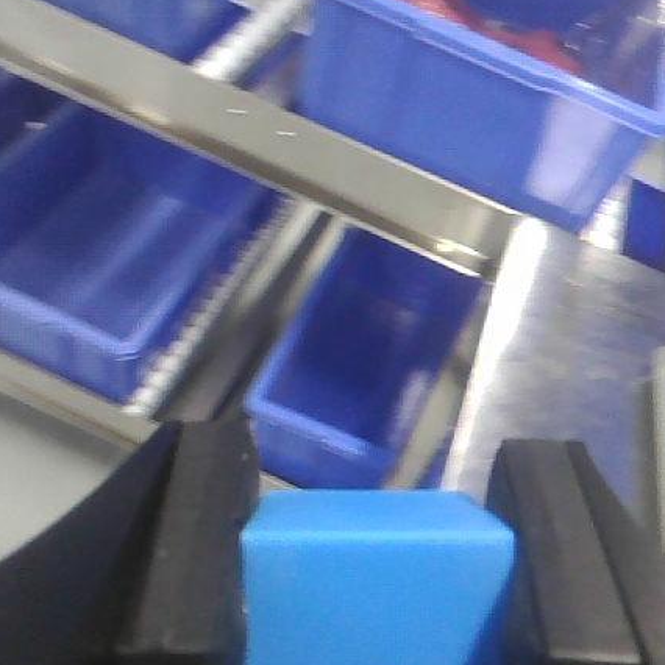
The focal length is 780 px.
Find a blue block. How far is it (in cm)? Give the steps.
Pixel: (373, 608)
Endpoints: (247, 610), (503, 610)
Span in pixels = 503 - 247 = 256 px
Real span ≈ 3.1 cm
Depth = focal length × real span / span in pixels = 780 × 3.1 / 256 = 9.4 cm
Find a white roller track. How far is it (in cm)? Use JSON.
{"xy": [189, 334], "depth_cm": 113.7}
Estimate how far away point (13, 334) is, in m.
1.033
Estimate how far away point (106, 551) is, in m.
0.083
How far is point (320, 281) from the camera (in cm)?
103.6
